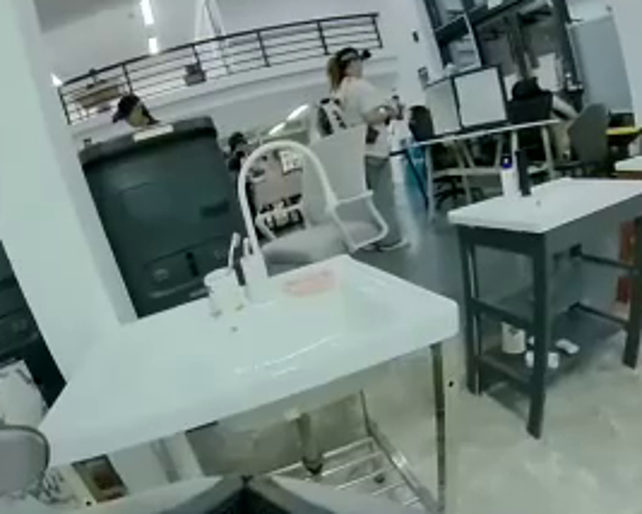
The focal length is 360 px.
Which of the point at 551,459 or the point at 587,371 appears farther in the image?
the point at 587,371

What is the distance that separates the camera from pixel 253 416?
56.1cm

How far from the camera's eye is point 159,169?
1124 millimetres

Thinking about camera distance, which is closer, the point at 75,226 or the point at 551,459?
the point at 75,226

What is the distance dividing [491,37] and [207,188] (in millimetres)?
6113

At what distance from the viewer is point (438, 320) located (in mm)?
566

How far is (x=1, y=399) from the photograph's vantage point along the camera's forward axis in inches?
23.00

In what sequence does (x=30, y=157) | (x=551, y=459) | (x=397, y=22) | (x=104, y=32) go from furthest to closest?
(x=397, y=22) > (x=104, y=32) > (x=551, y=459) > (x=30, y=157)

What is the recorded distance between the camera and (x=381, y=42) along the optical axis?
6.540 m

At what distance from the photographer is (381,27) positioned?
6592mm

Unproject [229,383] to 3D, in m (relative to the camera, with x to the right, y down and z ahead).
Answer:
(-0.129, 0.182, 0.488)

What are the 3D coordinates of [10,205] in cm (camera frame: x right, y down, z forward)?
(-74.4, -15.0, 69.1)

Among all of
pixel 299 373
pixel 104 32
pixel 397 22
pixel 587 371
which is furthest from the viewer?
pixel 397 22

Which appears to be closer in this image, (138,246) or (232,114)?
(138,246)

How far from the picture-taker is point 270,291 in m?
0.866

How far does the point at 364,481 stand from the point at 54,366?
1.141 m

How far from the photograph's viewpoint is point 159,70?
18.233 feet

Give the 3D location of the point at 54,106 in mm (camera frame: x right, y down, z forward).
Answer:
(-703, -436, 800)

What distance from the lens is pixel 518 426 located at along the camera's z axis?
124.5cm

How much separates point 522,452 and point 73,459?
4.458 ft

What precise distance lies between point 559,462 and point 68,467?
1.411m

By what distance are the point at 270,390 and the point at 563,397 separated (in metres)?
1.415

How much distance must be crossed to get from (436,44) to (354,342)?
7086 mm
